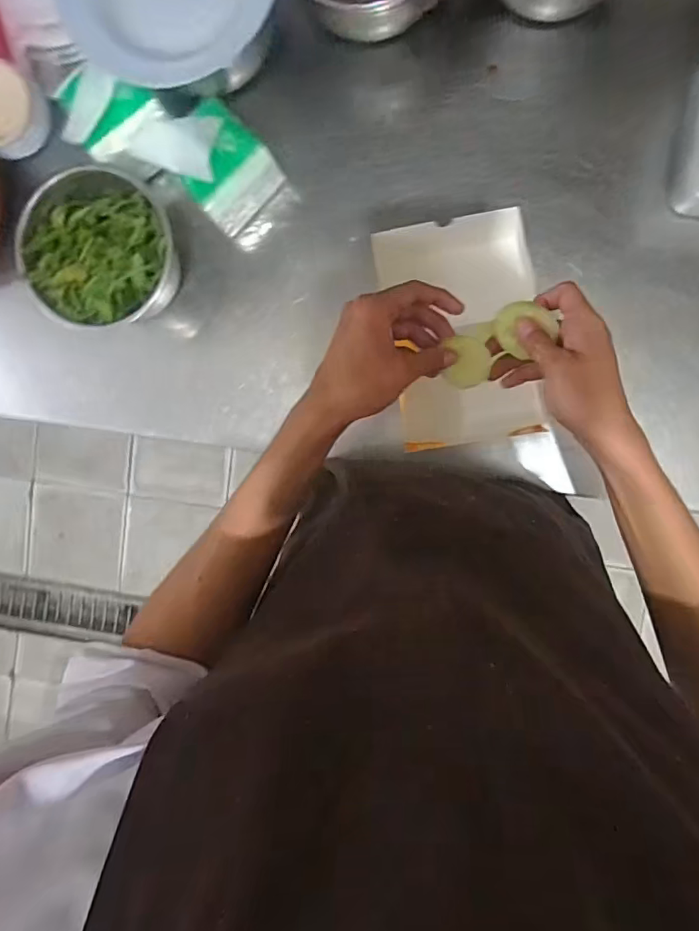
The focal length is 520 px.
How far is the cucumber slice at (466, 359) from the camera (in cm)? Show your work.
Endpoints: (467, 334), (467, 389)
True size: about 4.5 cm
Size in pixels = 389 - 334 = 55 px
Distance = focal length * true size / size in pixels = 520 * 4.5 / 55 = 42.5 cm
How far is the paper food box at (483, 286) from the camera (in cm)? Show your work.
Endpoints: (453, 218), (491, 439)
True size: about 25.1 cm
Size in pixels = sqrt((491 - 453)^2 + (439 - 218)^2) = 224 px
Distance = focal length * true size / size in pixels = 520 * 25.1 / 224 = 58.3 cm
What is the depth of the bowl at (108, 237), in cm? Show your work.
Endpoints: (14, 248), (177, 249)
True size: about 18.8 cm
Size in pixels = sqrt((177 - 14)^2 + (249 - 248)^2) = 163 px
Distance = focal length * true size / size in pixels = 520 * 18.8 / 163 = 60.0 cm
